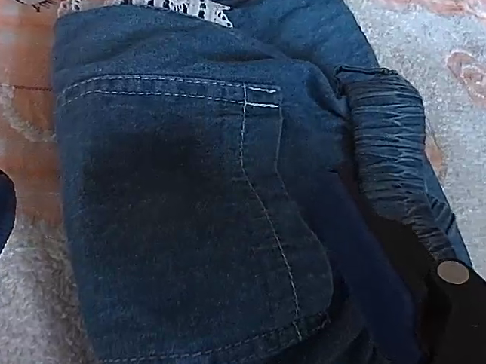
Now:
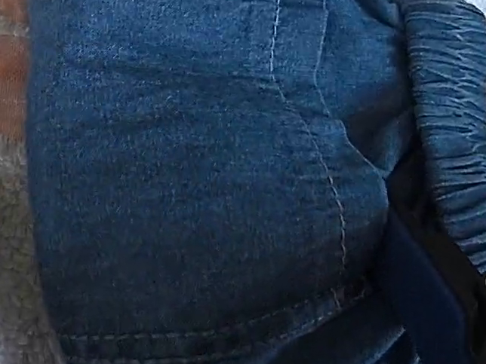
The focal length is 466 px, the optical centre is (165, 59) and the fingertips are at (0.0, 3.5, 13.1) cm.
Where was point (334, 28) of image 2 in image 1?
[289, 129]
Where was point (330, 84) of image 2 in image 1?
[289, 171]
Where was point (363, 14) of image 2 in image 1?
[317, 109]
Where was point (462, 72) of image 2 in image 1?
[400, 151]
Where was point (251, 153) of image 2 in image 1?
[221, 235]
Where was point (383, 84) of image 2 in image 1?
[334, 166]
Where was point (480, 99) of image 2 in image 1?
[417, 170]
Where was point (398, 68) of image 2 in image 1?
[346, 152]
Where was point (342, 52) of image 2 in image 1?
[297, 146]
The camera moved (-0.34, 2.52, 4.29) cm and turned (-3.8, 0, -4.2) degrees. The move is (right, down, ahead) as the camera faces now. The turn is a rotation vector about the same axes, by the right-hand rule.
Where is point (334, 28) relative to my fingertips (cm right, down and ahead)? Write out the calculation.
Match in image 1: (289, 129)
Lens distortion: too large to triangulate
Estimated depth ≈ 11.9 cm
Right of the camera ≈ 4.5 cm
Down from the camera ≈ -0.8 cm
From the fingertips = (right, down, depth) - fingertips = (4.5, -0.8, 11.9) - (0.0, 3.5, 13.1) = (4.5, -4.3, -1.2) cm
Between the fingers? no
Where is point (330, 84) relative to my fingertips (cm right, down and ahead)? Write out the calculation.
Match in image 1: (289, 171)
Lens distortion: too large to triangulate
Estimated depth ≈ 11.3 cm
Right of the camera ≈ 4.2 cm
Down from the camera ≈ 0.6 cm
From the fingertips = (right, down, depth) - fingertips = (4.2, 0.6, 11.3) - (0.0, 3.5, 13.1) = (4.2, -2.9, -1.8) cm
Between the fingers? no
